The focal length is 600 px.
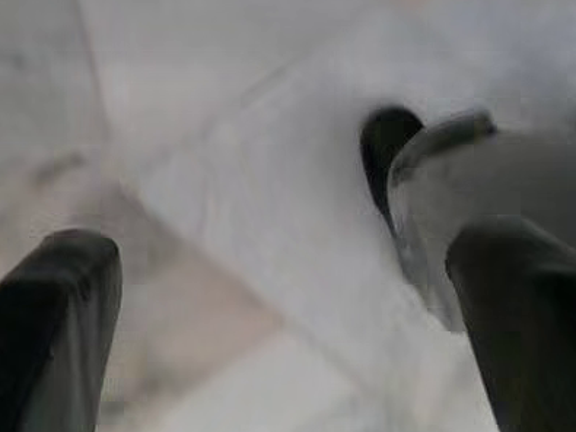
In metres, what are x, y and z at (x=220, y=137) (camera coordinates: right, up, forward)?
(-0.068, 0.079, 0.596)

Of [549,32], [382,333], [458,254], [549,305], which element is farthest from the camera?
[382,333]

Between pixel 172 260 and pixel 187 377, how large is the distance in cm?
13.4

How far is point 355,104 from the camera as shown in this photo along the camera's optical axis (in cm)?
58.6

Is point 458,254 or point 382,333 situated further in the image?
point 382,333

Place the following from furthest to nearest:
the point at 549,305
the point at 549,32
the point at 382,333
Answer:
1. the point at 382,333
2. the point at 549,32
3. the point at 549,305

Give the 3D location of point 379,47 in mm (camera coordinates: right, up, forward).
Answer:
(88, 162, 576)

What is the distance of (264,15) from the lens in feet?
1.88

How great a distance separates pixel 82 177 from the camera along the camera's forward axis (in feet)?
1.99

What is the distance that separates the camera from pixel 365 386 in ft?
2.11

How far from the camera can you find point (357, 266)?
61.7cm

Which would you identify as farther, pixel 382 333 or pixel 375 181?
pixel 382 333

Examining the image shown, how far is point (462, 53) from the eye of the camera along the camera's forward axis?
577mm

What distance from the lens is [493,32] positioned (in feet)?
1.88

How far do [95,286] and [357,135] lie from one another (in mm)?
527

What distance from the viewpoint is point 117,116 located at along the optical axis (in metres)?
0.59

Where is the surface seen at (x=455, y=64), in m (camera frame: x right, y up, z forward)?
(0.161, 0.145, 0.579)

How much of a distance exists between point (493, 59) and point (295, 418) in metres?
0.42

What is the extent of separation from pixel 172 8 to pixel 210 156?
0.15m

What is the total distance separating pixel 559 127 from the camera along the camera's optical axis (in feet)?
1.93

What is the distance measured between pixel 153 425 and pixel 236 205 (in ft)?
0.90

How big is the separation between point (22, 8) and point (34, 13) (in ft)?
0.04
